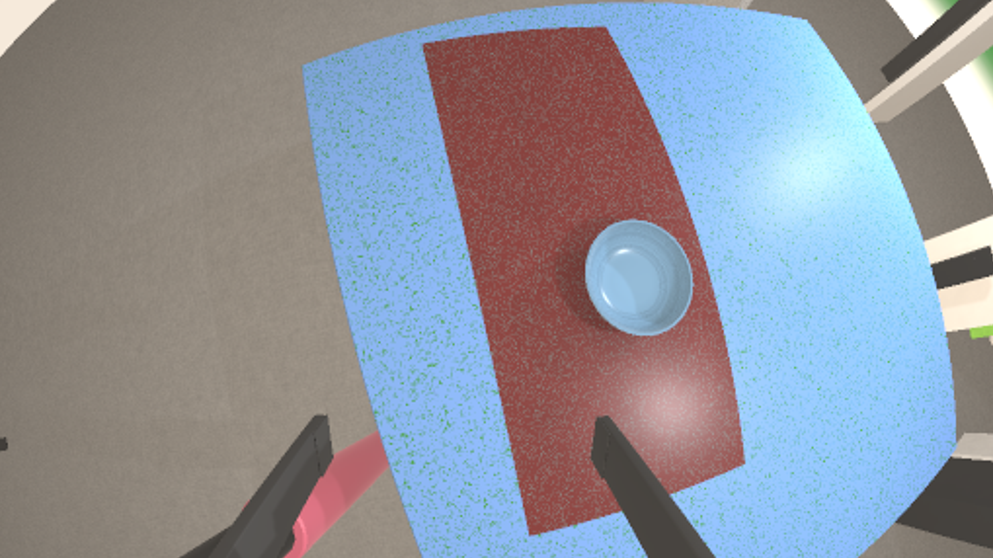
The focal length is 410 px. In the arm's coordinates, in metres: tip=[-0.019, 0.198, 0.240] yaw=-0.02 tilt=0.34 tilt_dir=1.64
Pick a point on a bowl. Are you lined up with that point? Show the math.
Bowl: at (638, 278)
Spot straight below the gripper: (470, 399)
Error right in the image ≈ 0.191 m
Error up in the image ≈ 0.133 m
Image right, in the arm's axes = (cos(yaw), sin(yaw)) = (cos(-0.02), sin(-0.02)) = (1.000, -0.020)
Image up, in the arm's axes = (-sin(yaw), cos(yaw)) = (0.020, 1.000)
Move = error right × image right + error up × image up = 0.191 × (1.000, -0.020) + 0.133 × (0.020, 1.000) = (0.194, 0.129) m
New position = tip + move = (-0.019, 0.198) + (0.194, 0.129) = (0.175, 0.327) m
Distance to move = √(0.194² + 0.129²) = 0.233 m
Lined up (within 0.02 m)? 0.233 ≥ 0.02, so no
